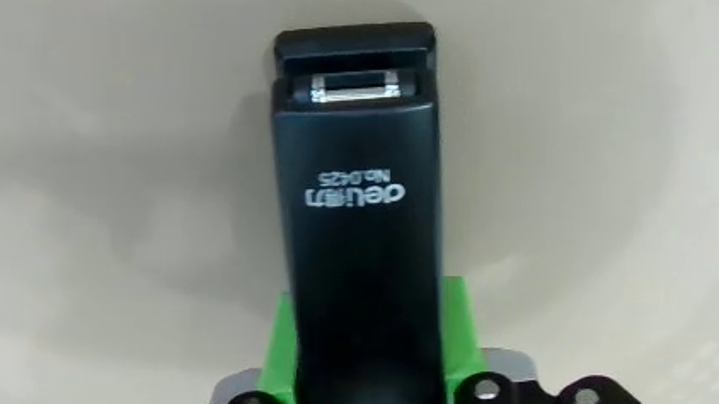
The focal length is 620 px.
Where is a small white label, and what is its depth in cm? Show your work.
Position in the image: (345, 190)
Endpoints: (305, 191), (402, 186)
Size in the image = sqrt((402 - 305)^2 + (191 - 186)^2) = 97 px
Actual size: about 1.6 cm
Distance = focal length * actual size / size in the image = 620 * 1.6 / 97 = 10.2 cm
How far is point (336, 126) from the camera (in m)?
0.096
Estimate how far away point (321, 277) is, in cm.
10.5
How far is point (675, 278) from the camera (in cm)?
16.5
